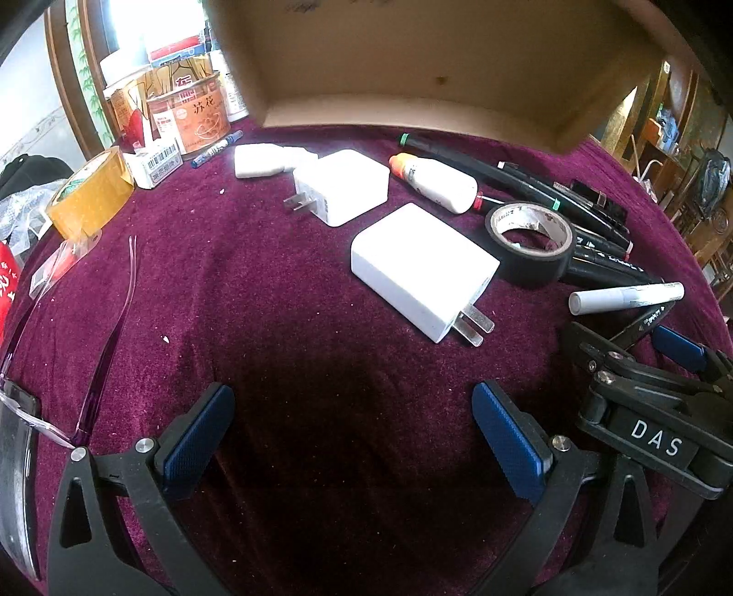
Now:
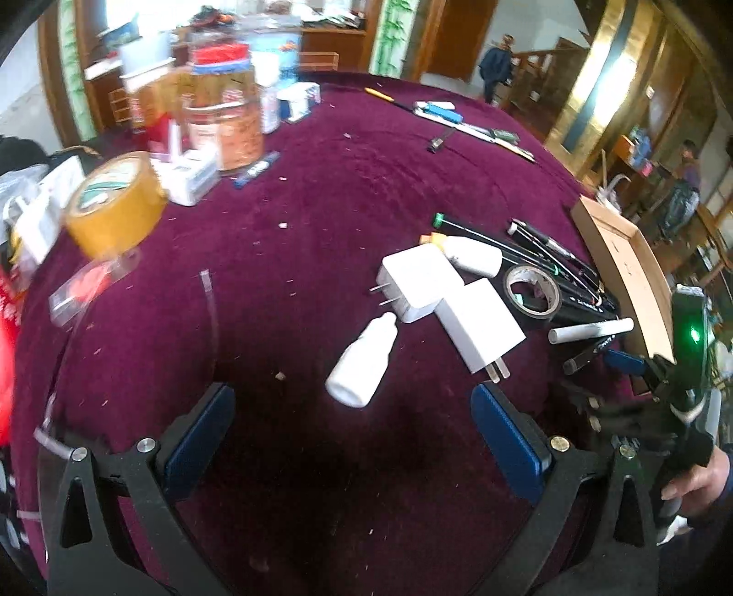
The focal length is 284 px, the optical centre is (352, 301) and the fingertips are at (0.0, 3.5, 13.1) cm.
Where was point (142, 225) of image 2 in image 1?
[106, 208]
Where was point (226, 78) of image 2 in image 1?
[175, 65]
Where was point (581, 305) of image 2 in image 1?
[608, 259]
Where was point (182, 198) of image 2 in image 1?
[143, 182]
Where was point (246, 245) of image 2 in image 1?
[184, 213]
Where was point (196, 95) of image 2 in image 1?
[154, 87]
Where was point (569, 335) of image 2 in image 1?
[597, 303]
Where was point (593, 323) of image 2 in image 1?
[628, 287]
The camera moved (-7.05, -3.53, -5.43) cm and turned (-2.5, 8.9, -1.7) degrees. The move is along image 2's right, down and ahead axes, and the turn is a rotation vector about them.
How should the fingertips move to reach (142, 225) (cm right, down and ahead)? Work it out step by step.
In image 1: (106, 208)
Lens distortion: too large to triangulate
Depth ≈ 19.5 cm
Right of the camera ≈ -18.8 cm
Down from the camera ≈ -6.8 cm
From the fingertips = (right, down, depth) - fingertips = (-18.8, -6.8, 19.5) - (0.0, 3.5, 13.1) = (-18.8, -10.3, 6.4) cm
Would the fingertips close on that exact spot? no
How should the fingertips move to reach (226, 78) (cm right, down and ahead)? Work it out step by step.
In image 1: (175, 65)
Lens distortion: too large to triangulate
Depth ≈ 17.3 cm
Right of the camera ≈ -11.2 cm
Down from the camera ≈ -19.7 cm
From the fingertips = (right, down, depth) - fingertips = (-11.2, -19.7, 17.3) - (0.0, 3.5, 13.1) = (-11.2, -23.2, 4.2) cm
Would the fingertips close on that exact spot? no
